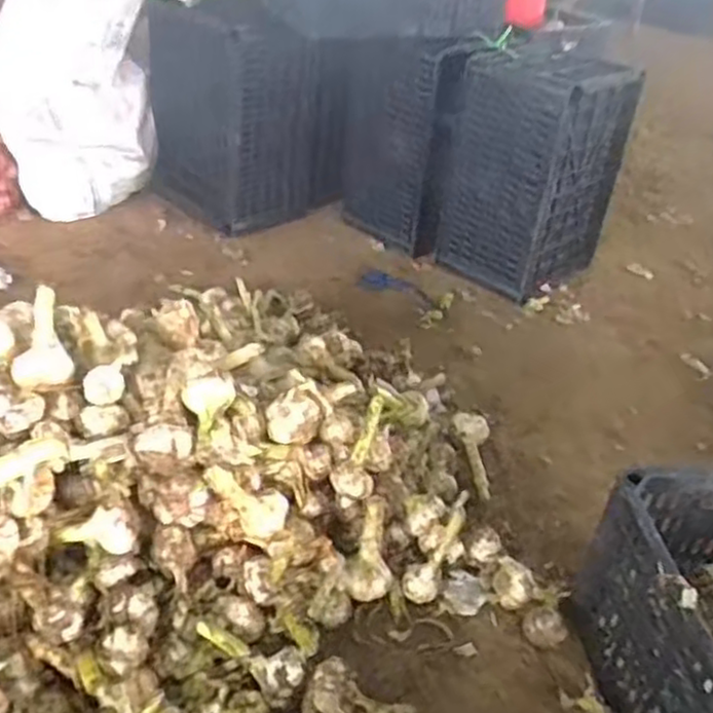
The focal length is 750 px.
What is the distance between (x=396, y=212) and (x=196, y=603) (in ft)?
3.485

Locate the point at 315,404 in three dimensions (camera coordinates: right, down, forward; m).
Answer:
(-0.049, 0.058, 0.905)

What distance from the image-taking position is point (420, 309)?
4.937 ft

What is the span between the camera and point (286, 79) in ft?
5.256

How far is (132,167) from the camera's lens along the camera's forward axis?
1.690 meters

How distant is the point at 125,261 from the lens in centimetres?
152.9

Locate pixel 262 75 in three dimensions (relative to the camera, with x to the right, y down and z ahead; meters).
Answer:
(-0.196, -0.587, 1.568)

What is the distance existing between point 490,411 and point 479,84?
62.0 cm

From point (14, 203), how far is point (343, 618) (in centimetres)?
128.2

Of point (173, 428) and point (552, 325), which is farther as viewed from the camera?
point (552, 325)

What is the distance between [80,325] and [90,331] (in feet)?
0.080

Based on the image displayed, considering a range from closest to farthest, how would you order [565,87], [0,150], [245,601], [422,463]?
[245,601] → [422,463] → [565,87] → [0,150]

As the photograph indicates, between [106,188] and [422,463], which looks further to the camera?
[106,188]

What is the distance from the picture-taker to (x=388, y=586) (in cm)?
90.4

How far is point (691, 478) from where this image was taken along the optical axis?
830 mm

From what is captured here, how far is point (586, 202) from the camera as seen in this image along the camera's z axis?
159.7 centimetres

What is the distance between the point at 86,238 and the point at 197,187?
27.6cm

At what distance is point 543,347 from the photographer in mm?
1465

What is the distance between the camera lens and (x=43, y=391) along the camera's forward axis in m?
0.815

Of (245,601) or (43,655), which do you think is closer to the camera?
(43,655)

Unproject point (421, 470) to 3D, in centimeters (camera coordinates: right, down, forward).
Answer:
(9.1, 15.8, 104.4)

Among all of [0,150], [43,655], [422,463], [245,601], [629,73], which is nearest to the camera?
[43,655]

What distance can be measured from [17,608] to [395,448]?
0.479 metres
